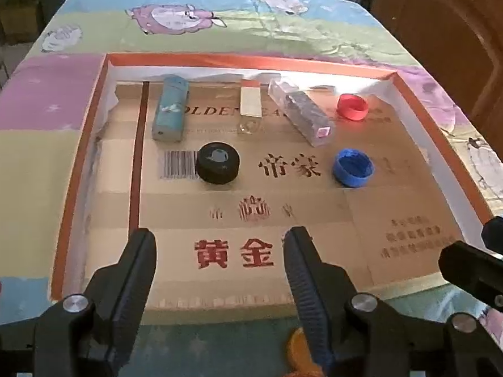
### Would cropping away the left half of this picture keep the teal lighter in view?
No.

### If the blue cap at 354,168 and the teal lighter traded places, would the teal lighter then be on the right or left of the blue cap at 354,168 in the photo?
Right.

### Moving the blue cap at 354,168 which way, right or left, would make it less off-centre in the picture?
Left.

